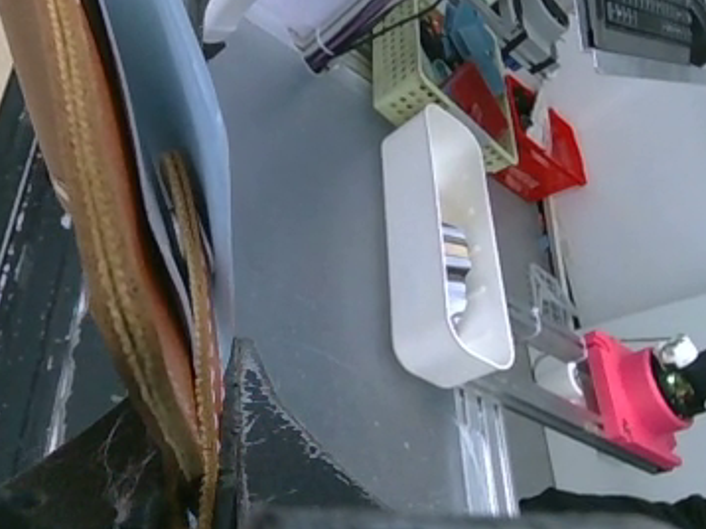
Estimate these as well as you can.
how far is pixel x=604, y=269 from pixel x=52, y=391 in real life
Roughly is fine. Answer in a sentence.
The distance from pixel x=52, y=391 to pixel x=604, y=269 is 289 centimeters.

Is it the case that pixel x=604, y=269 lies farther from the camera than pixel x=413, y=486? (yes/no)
yes

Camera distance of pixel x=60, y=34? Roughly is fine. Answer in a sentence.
Pixel x=60, y=34 has a depth from the camera of 7 centimeters.

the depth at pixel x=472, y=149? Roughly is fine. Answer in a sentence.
The image puts pixel x=472, y=149 at a depth of 98 centimeters.

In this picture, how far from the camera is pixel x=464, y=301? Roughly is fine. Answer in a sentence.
The depth at pixel x=464, y=301 is 88 centimeters.

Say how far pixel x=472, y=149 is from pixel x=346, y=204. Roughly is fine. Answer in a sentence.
Between pixel x=472, y=149 and pixel x=346, y=204, the distance is 21 centimeters.

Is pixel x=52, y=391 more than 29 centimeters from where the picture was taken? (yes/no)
yes

